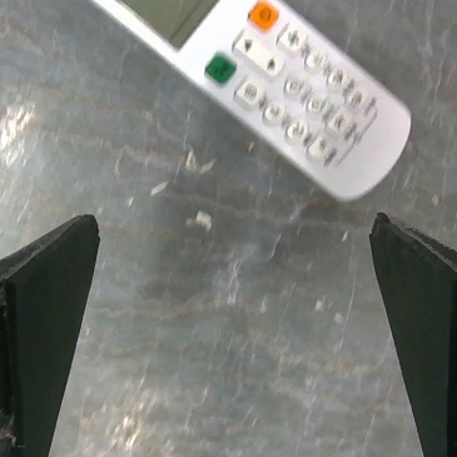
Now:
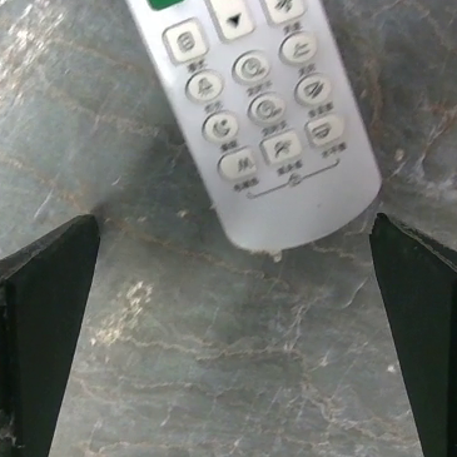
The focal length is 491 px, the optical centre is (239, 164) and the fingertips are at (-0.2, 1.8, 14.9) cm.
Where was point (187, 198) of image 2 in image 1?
[132, 188]
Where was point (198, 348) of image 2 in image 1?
[160, 310]
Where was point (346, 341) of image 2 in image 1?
[277, 286]
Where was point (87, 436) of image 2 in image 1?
[79, 404]
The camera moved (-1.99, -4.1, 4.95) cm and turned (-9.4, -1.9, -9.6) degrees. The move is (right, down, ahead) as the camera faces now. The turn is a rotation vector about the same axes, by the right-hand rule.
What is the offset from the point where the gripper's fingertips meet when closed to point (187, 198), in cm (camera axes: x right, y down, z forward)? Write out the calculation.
Match in image 1: (132, 188)
Lens distortion: small
With the camera's turn undone = (132, 188) rotated by (9.4, 1.9, 9.6) degrees = (152, 91)
Shift in y = 91 - 198 = -107 px
Pixels from centre = 91 - 164 = -73 px
Depth = (focal length * move down - pixels from centre * move ahead) / shift = (491 * (-4.1) - (-73) * 4.95) / (-107) = (-2013.1 - (-361.35)) / (-107) = -1651.75 / (-107) = 15.4 cm
Right of the camera = (x - centre x) * depth / focal length = (187 - 239) * 15.4 / 491 = -1.6 cm
Down from the camera = (y - centre y) * depth / focal length = (198 - 164) * 15.4 / 491 = 1.1 cm
Offset = (right, down, depth) - fingertips = (-1.6, 1.1, 15.4) - (-0.2, 1.8, 14.9) = (-1.4, -0.7, 0.5) cm
If I closed now, would that point be between the fingertips? maybe
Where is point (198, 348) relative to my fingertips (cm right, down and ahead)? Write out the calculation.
Match in image 1: (160, 310)
Lens distortion: small
With the camera's turn undone = (160, 310) rotated by (9.4, 1.9, 9.6) degrees = (163, 212)
Shift in y = 212 - 348 = -136 px
Pixels from centre = 212 - 164 = 48 px
Depth = (focal length * move down - pixels from centre * move ahead) / shift = (491 * (-4.1) - 48 * 4.95) / (-136) = (-2013.1 - 237.6) / (-136) = -2250.7 / (-136) = 16.5 cm
Right of the camera = (x - centre x) * depth / focal length = (198 - 239) * 16.5 / 491 = -1.4 cm
Down from the camera = (y - centre y) * depth / focal length = (348 - 164) * 16.5 / 491 = 6.2 cm
Offset = (right, down, depth) - fingertips = (-1.4, 6.2, 16.5) - (-0.2, 1.8, 14.9) = (-1.2, 4.4, 1.6) cm
If I closed now, would that point be between the fingertips? no
